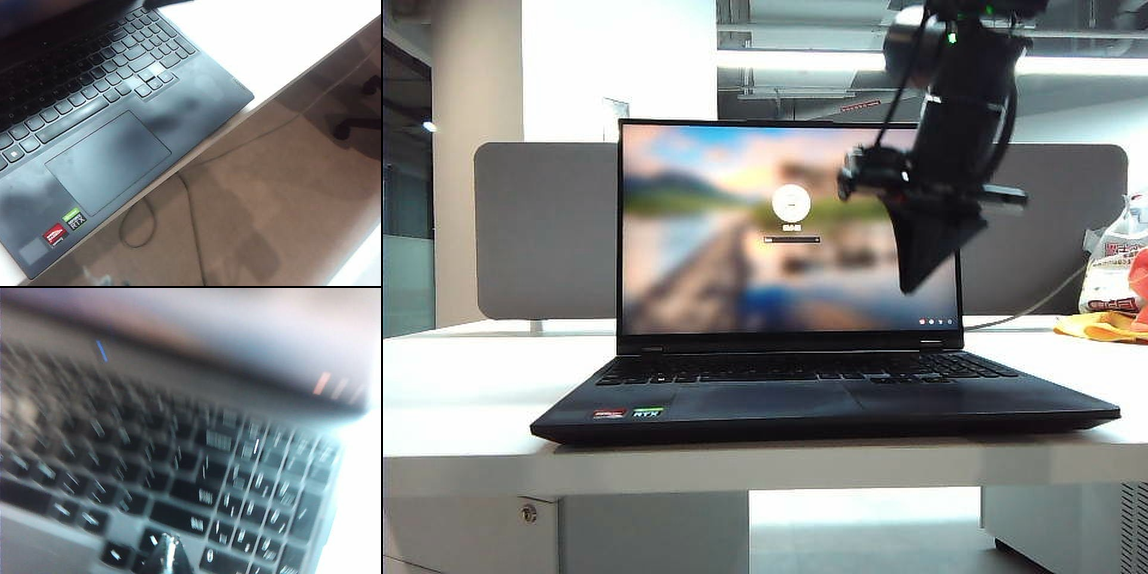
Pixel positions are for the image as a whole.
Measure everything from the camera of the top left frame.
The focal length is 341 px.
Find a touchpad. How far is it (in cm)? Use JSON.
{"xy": [107, 162], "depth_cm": 37.0}
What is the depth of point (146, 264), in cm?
113.4
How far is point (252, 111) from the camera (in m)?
0.47
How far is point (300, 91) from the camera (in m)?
1.70
